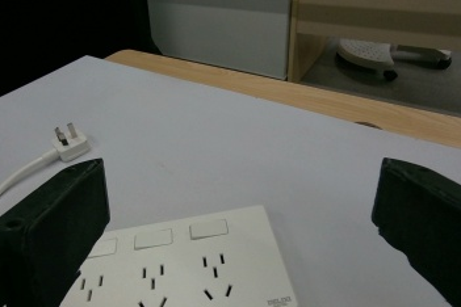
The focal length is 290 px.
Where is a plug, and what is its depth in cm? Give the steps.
Pixel: (72, 146)
Opposite edges: (55, 148), (83, 134)
Apparent size = sqrt((83 - 55)^2 + (148 - 134)^2) = 31 px
True size: about 3.5 cm
Depth = focal length * true size / apparent size = 290 * 3.5 / 31 = 32.7 cm
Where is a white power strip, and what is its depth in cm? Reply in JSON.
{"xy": [200, 260], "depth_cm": 20.6}
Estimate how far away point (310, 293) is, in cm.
20.4
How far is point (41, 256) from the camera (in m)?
0.062
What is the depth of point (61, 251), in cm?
6.8
